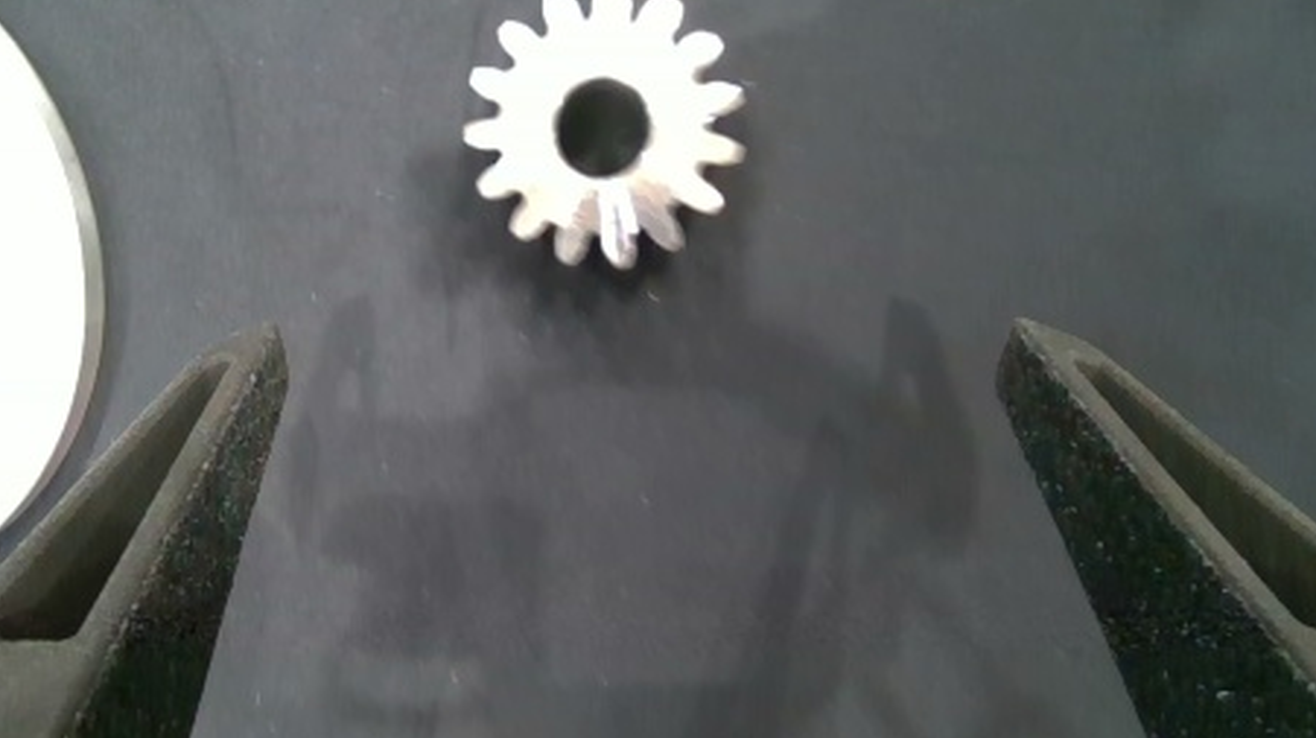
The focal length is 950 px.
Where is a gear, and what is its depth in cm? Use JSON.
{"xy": [605, 135], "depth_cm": 16.8}
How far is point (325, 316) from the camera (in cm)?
17.8
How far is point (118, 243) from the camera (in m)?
0.177
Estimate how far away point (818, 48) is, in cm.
16.4
